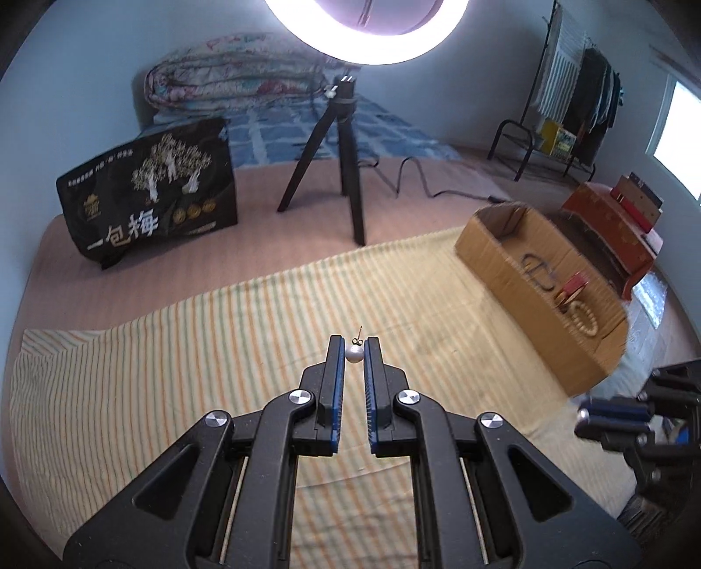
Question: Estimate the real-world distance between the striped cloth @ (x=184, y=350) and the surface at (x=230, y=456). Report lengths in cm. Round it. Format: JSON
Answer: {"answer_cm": 19}

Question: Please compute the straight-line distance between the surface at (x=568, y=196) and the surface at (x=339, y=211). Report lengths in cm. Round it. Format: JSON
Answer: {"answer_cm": 237}

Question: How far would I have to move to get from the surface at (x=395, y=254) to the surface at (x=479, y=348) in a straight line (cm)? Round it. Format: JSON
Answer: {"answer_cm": 15}

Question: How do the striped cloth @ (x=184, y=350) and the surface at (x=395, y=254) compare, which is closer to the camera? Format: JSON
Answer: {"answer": "striped cloth @ (x=184, y=350)"}

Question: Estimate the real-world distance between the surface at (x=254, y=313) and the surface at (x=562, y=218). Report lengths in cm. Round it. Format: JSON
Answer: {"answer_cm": 184}

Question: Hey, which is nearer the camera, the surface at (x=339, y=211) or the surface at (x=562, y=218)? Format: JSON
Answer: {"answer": "surface at (x=339, y=211)"}

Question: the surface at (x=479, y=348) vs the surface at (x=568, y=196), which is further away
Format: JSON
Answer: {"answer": "surface at (x=568, y=196)"}

